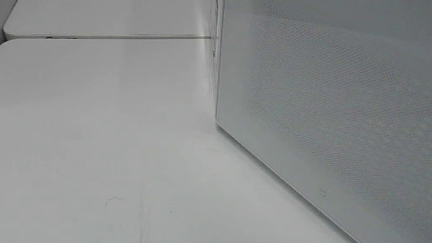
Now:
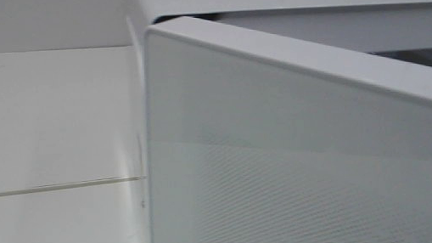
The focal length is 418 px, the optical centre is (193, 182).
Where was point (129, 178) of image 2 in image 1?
[204, 37]
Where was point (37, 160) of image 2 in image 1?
[135, 14]
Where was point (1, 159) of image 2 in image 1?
[107, 11]
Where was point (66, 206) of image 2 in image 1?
[157, 51]
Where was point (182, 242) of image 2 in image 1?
[239, 66]
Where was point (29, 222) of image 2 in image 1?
[131, 59]
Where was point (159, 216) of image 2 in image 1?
[226, 47]
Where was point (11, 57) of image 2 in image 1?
out of view
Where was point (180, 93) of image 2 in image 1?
out of view
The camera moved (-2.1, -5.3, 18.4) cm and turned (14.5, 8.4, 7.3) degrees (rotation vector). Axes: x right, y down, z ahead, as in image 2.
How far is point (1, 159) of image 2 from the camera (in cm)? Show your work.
In image 1: (107, 11)
Lens distortion: small
Corrected for the turn = (107, 11) rotated by (-14.5, -8.4, -7.3) degrees = (34, 136)
Parallax in x = 34 − 1 = 33 px
Pixels from centre = 34 − 193 = -159 px
Depth = (focal length × move right − pixels from centre × move ahead) / parallax = (418 × (-2.1) − (-159) × 18.4) / 33 = (-877.8 − (-2925.6)) / 33 = 2047.8 / 33 = 62.1 cm
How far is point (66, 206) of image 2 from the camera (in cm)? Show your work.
In image 1: (157, 51)
Lens distortion: small
Corrected for the turn = (157, 51) rotated by (-14.5, -8.4, -7.3) degrees = (87, 168)
Parallax in y = 168 − 206 = -38 px
Pixels from centre = 168 − 182 = -14 px
Depth = (focal length × move down − pixels from centre × move ahead) / parallax = (418 × (-5.3) − (-14) × 18.4) / (-38) = (-2215.4 − (-257.6)) / (-38) = -1957.8 / (-38) = 51.5 cm
